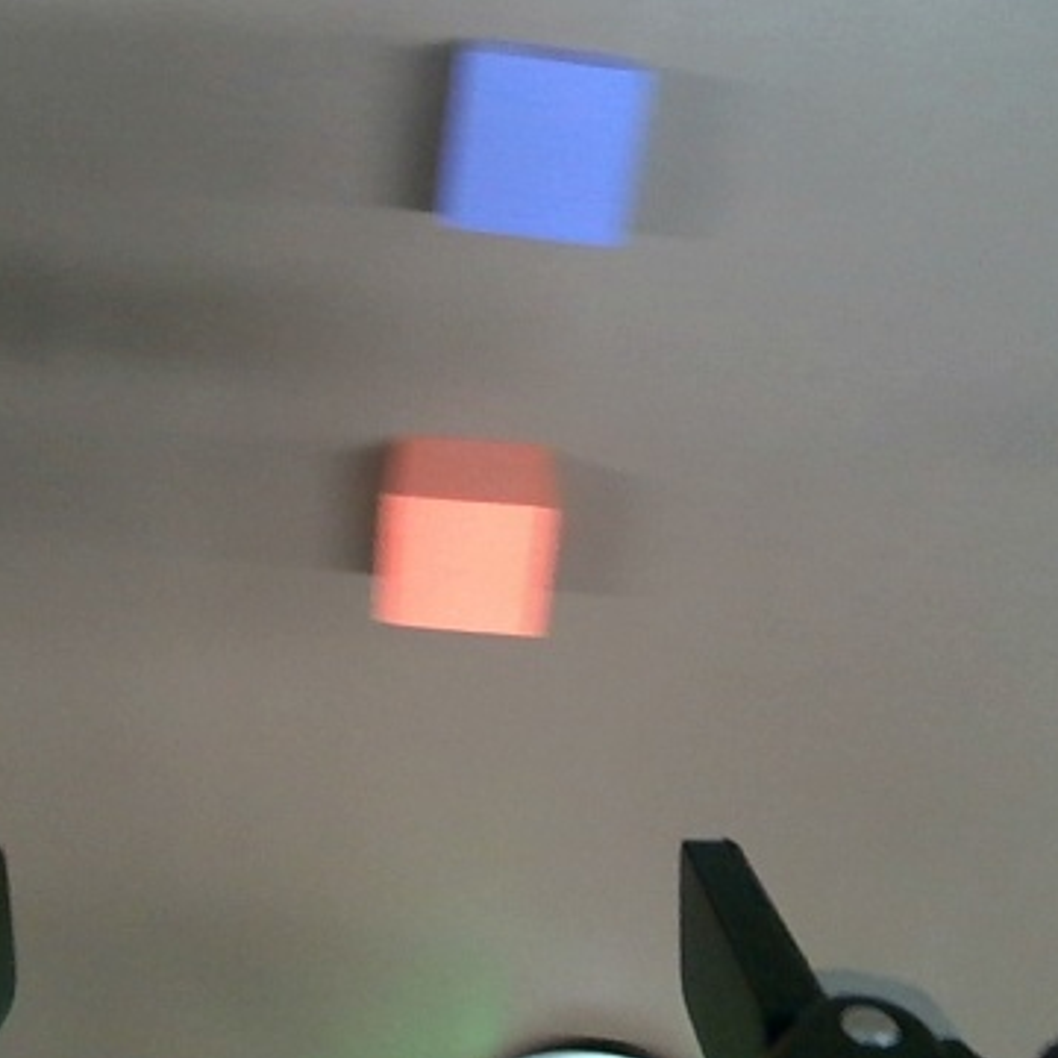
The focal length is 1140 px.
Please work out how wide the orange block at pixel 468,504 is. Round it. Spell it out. Seven centimetres.
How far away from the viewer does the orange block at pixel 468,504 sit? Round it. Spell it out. Forty-four centimetres.
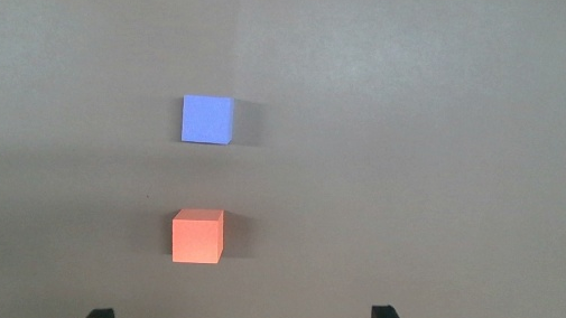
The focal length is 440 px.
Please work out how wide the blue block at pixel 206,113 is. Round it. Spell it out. Six centimetres.
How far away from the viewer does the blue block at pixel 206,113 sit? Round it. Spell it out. Fifty-six centimetres.
